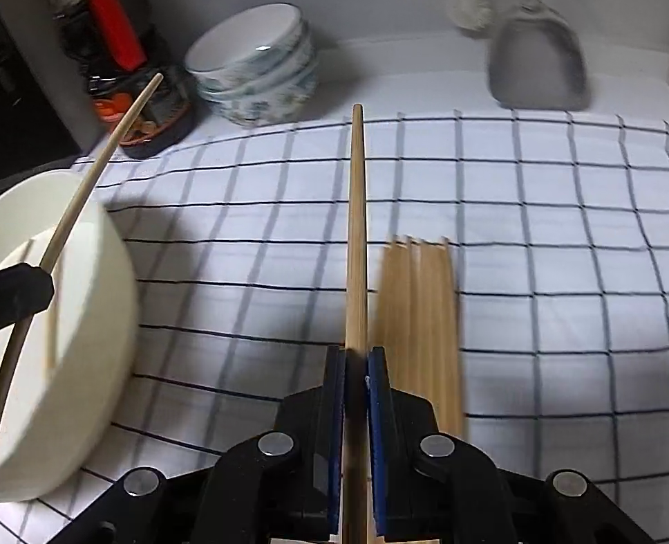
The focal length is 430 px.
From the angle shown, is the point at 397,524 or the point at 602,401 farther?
the point at 602,401

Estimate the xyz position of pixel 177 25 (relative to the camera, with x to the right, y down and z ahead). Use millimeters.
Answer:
(-181, -277, 401)

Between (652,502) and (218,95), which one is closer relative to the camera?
(652,502)

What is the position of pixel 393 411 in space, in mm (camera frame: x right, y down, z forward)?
(12, 30, 87)

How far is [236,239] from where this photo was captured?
0.321 m

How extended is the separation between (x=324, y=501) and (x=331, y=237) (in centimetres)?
24.8

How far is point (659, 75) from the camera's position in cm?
34.0

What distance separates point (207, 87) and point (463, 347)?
0.993ft

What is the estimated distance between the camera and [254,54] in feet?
1.021

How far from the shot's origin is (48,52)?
377mm

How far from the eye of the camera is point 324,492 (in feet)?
0.216

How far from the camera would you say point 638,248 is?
240 millimetres

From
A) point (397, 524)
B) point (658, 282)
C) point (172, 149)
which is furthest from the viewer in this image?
point (172, 149)

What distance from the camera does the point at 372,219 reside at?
1.000 feet

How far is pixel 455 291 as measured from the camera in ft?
0.844

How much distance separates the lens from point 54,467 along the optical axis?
0.199 m

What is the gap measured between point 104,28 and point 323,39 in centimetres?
22.9

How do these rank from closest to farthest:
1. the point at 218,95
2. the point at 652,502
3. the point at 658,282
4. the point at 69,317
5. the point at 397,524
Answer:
the point at 397,524 < the point at 652,502 < the point at 658,282 < the point at 69,317 < the point at 218,95

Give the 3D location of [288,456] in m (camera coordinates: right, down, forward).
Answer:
(-0.008, 0.033, 0.071)

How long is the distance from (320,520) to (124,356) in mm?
234

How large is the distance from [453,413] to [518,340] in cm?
5.9

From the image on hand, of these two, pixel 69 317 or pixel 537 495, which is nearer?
pixel 537 495

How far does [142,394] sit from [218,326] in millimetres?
72
